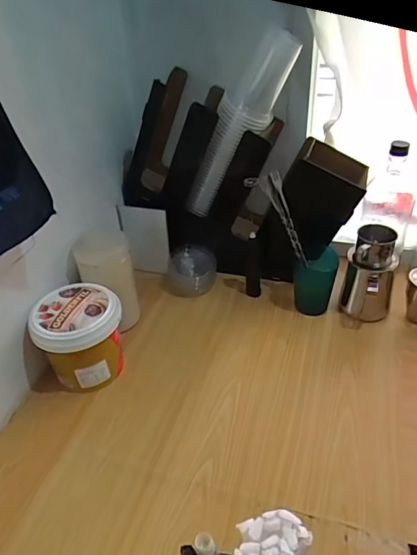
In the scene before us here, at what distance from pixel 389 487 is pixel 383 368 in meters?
0.197

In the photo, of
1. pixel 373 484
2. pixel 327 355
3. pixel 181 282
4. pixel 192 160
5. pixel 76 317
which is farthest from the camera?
pixel 181 282

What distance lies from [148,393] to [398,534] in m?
0.385

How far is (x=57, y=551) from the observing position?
20.23 inches

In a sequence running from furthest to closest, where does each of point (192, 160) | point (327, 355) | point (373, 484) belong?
point (192, 160), point (327, 355), point (373, 484)

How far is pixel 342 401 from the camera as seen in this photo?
2.140ft

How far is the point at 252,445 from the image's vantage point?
0.602 m

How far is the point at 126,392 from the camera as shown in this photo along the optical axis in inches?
27.52

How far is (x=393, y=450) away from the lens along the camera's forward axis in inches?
22.86

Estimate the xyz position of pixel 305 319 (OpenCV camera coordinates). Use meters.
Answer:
(0.173, 0.074, 0.787)

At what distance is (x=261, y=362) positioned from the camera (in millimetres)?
720

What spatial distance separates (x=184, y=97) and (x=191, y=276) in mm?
328

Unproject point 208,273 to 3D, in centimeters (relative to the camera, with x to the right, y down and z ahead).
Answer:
(0.1, -0.8, 88.0)

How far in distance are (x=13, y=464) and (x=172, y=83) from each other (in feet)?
2.058

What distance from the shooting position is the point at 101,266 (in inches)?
27.81

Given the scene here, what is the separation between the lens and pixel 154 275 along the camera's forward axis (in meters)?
0.890

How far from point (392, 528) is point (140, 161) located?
2.380 ft

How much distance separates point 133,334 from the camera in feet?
2.626

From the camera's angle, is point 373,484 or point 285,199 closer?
point 373,484

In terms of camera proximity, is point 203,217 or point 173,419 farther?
point 203,217

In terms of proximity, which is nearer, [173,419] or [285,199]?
[173,419]

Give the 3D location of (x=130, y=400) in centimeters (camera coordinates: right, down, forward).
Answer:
(-12.2, 19.2, 68.8)

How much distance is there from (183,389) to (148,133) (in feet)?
1.540
